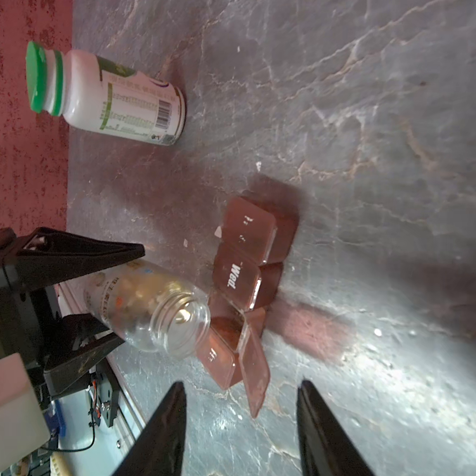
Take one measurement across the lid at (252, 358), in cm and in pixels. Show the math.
True size: about 4.2 cm
Edge pixels: (247, 325), (261, 406)
Size in the image = sqrt((261 - 247)^2 + (406 - 325)^2) = 82 px
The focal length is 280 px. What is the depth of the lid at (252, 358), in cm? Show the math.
Depth = focal length * true size / size in the image = 280 * 4.2 / 82 = 14.3 cm
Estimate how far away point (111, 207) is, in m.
0.39
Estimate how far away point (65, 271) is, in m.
0.17
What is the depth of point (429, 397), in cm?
11.6
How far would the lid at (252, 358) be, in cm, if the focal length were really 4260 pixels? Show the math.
Depth = focal length * true size / size in the image = 4260 * 4.2 / 82 = 218.2 cm
